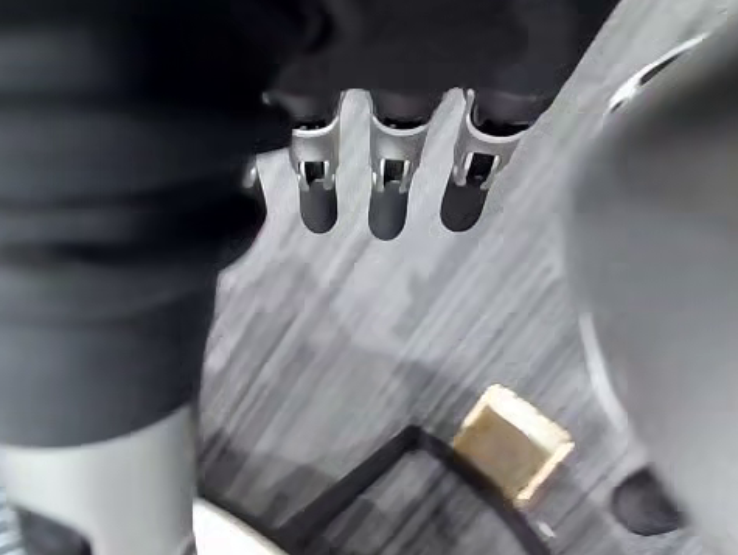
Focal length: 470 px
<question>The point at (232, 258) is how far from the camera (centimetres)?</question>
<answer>around 6.3 centimetres</answer>
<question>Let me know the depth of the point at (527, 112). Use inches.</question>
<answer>around 4.6 inches</answer>
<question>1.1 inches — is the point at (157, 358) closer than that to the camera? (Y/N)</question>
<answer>N</answer>
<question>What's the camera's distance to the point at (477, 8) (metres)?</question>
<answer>around 0.075 metres</answer>
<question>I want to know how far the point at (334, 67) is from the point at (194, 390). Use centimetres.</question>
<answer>around 5.9 centimetres</answer>
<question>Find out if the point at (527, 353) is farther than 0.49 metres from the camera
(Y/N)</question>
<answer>Y</answer>
